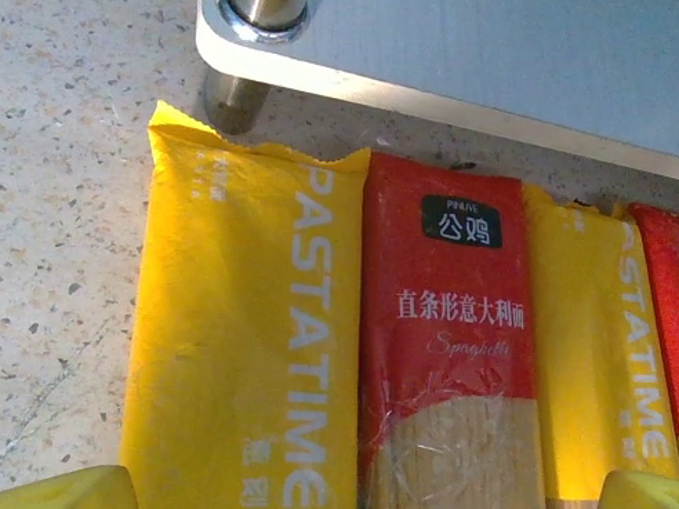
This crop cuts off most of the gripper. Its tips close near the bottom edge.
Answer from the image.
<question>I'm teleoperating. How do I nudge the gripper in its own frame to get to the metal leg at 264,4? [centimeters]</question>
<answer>You'd move 3.3 centimeters left, 8.0 centimeters up and 12.3 centimeters forward.</answer>
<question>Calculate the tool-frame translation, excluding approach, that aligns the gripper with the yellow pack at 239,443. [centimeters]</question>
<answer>You'd move 4.1 centimeters left and 4.9 centimeters down.</answer>
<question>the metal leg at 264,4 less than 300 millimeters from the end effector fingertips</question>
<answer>yep</answer>
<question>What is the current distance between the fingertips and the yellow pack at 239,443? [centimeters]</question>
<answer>9.4 centimeters from the fingertips.</answer>
